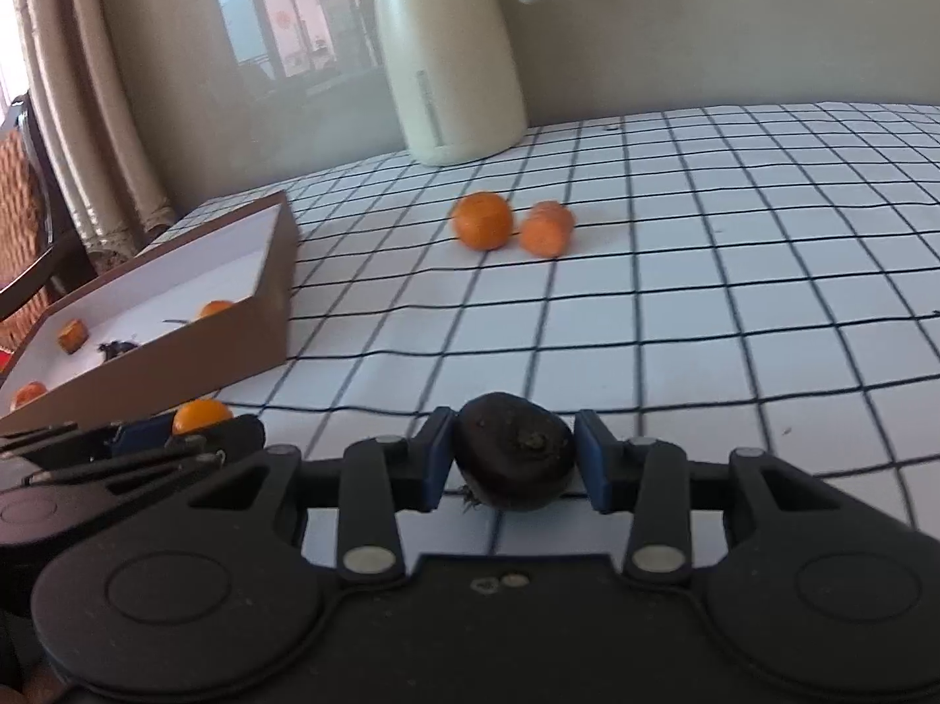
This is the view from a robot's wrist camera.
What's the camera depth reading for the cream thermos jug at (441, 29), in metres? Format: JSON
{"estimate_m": 0.403}
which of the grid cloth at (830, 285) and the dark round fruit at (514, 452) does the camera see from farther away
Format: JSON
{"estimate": "grid cloth"}
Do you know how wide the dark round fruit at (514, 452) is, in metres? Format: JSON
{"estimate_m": 0.033}
